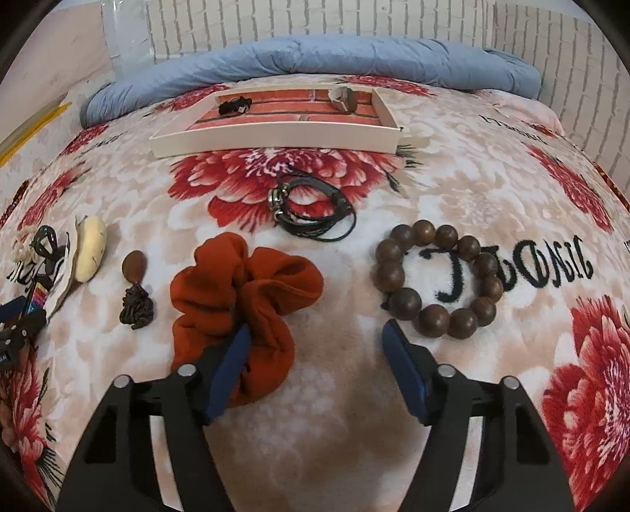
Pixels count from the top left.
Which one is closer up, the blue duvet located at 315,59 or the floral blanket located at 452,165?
floral blanket
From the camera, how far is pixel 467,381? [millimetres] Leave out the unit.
62
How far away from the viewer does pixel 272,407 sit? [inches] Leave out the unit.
3.7
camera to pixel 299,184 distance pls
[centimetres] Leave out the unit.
20.8
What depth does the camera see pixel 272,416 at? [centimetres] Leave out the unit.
9.1
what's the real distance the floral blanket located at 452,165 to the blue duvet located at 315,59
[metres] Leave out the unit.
0.648
